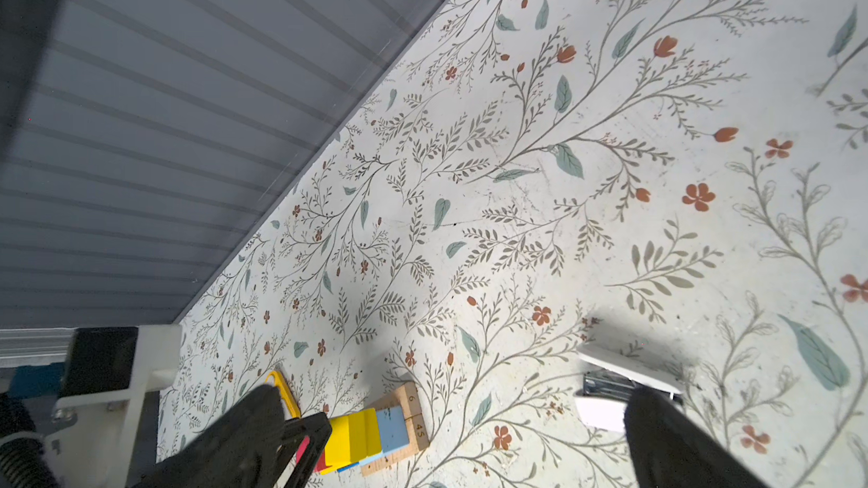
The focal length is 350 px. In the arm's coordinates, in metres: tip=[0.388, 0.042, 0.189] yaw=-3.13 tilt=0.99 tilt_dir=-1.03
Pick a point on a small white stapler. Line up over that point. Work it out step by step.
Small white stapler: at (603, 395)
Spot straight below the gripper: (606, 366)
Error right in the picture ≈ -0.005 m
Error up in the picture ≈ -0.016 m
Picture right, in the arm's axes = (cos(yaw), sin(yaw)) = (cos(-3.13), sin(-3.13)) = (-1.000, -0.012)
Picture up, in the arm's axes = (-sin(yaw), cos(yaw)) = (0.012, -1.000)
Move = error right · picture right + error up · picture up = -0.005 · (-1.000, -0.012) + (-0.016) · (0.012, -1.000) = (0.005, 0.016) m
Target = tip + move = (0.388, 0.042) + (0.005, 0.016) = (0.393, 0.058) m
Distance to move = √(0.005² + 0.016²) = 0.017 m
Lined up already (within 0.02 m)? 0.017 < 0.02, so yes
